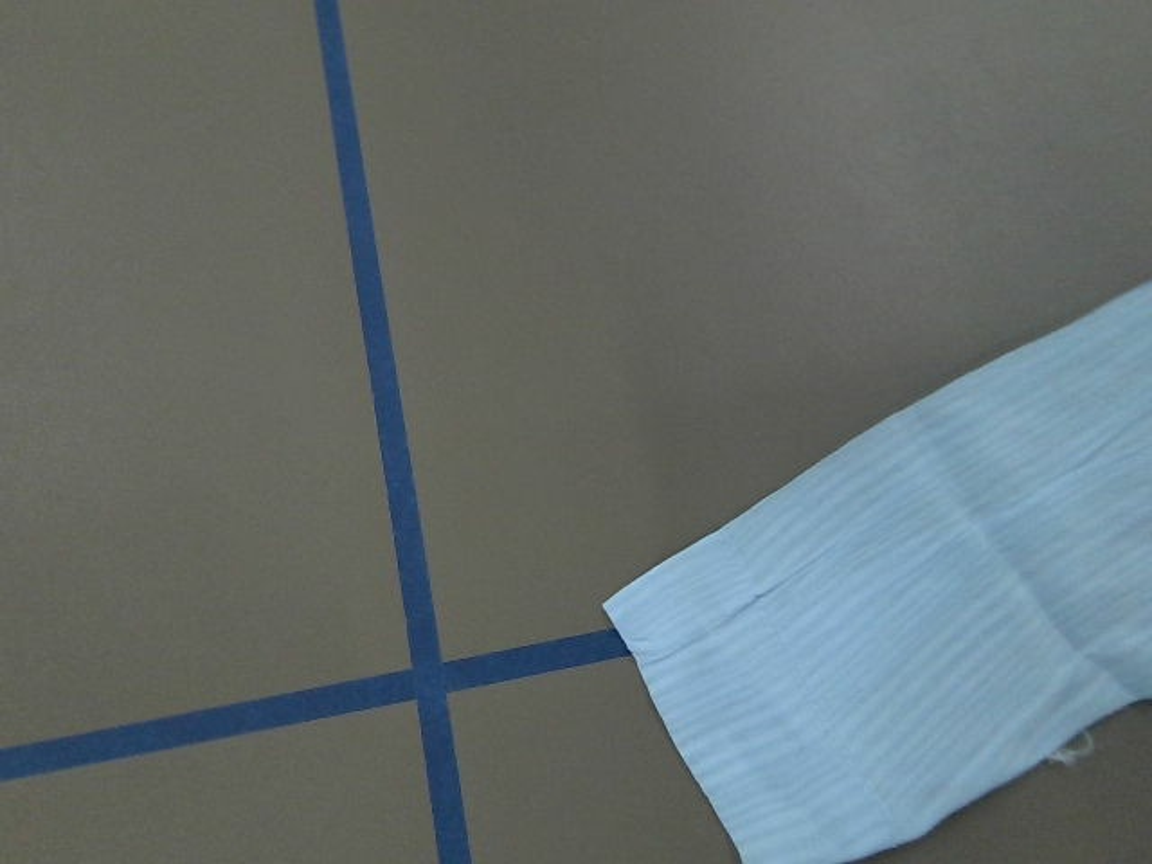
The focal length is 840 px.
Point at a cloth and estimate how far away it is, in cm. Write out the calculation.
Location: (890, 638)
Edge pixels: (864, 433), (1054, 749)
Size in pixels = √((1054 − 864)² + (749 − 433)²) = 369 px
True size ≈ 12.2 cm
Depth = focal length × true size ÷ size in pixels = 840 × 12.2 ÷ 369 = 27.8 cm
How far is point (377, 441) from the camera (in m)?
0.30
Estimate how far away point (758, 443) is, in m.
0.31
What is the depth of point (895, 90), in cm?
35.6
